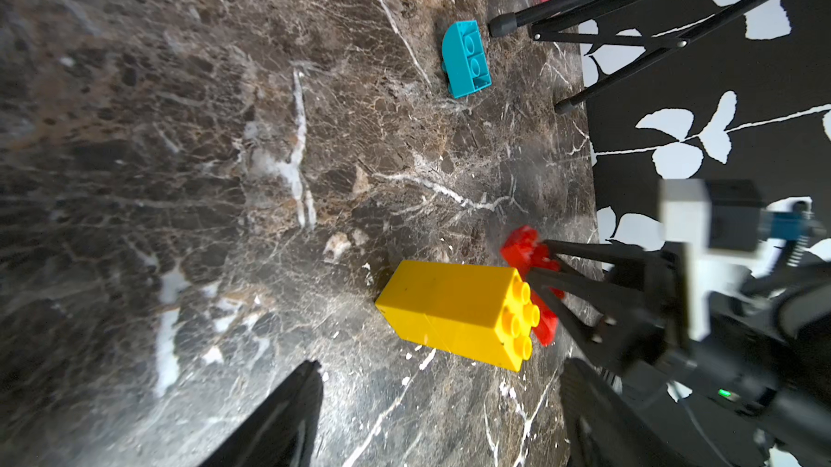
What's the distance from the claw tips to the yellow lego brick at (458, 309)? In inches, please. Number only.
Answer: 2.0
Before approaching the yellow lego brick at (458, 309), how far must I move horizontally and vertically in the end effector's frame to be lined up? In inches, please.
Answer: right: 0.4 and down: 0.9
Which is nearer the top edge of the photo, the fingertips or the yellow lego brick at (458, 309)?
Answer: the yellow lego brick at (458, 309)
